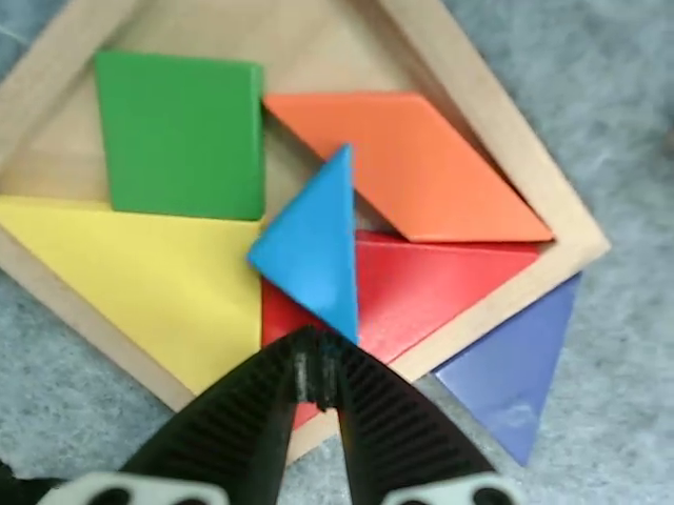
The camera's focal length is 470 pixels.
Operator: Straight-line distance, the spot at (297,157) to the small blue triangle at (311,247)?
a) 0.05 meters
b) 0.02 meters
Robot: b) 0.02 meters
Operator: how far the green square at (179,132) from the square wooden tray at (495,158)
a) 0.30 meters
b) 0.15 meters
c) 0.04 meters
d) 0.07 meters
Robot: d) 0.07 meters
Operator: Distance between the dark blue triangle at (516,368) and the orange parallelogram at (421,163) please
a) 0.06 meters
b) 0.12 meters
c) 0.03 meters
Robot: a) 0.06 meters
